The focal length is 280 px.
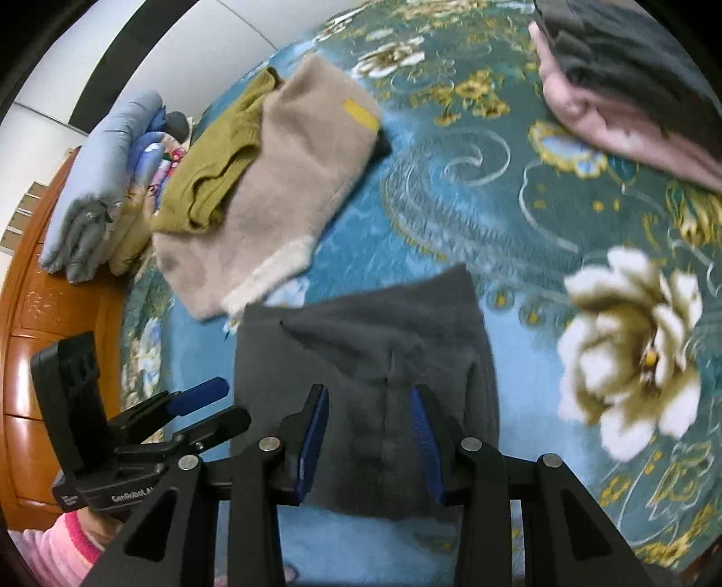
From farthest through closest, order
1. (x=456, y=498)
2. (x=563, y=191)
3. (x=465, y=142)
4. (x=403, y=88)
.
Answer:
(x=403, y=88), (x=465, y=142), (x=563, y=191), (x=456, y=498)

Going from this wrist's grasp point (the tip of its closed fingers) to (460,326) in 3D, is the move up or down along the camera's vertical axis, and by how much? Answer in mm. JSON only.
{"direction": "up", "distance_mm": 30}

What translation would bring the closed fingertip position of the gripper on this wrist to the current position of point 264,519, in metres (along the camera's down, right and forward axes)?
(0.009, -0.024, -0.082)

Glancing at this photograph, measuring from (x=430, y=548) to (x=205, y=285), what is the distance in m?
0.428

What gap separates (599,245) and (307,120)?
30.5cm

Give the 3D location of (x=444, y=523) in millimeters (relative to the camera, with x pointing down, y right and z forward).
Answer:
(164, 62, 170)

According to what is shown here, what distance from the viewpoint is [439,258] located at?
225 mm

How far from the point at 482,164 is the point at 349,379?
234mm

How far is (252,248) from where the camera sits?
31.4 cm

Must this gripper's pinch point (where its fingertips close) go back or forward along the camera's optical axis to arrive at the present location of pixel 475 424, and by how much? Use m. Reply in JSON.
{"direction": "forward", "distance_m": 0.041}

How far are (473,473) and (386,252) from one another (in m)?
0.215

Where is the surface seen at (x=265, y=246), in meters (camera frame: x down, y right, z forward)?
(-0.084, -0.120, 0.306)

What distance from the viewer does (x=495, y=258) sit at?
200 mm

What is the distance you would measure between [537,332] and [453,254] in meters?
0.094

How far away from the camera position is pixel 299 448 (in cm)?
7.6

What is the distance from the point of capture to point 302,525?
0.763 ft

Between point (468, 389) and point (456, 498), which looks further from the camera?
point (468, 389)

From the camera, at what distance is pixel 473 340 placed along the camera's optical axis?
0.629 ft

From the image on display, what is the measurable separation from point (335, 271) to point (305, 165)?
0.124 m

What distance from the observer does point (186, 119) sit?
79.7 cm

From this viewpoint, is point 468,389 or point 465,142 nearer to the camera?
point 468,389

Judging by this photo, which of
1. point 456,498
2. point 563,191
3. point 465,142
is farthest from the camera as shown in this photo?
point 465,142

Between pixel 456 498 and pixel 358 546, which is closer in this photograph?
pixel 456 498

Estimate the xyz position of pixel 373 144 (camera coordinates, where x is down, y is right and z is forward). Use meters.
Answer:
(-0.190, 0.008, 0.262)

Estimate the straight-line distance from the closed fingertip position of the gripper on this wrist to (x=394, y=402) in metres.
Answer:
0.086

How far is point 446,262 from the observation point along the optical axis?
0.725 feet

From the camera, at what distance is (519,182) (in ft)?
0.653
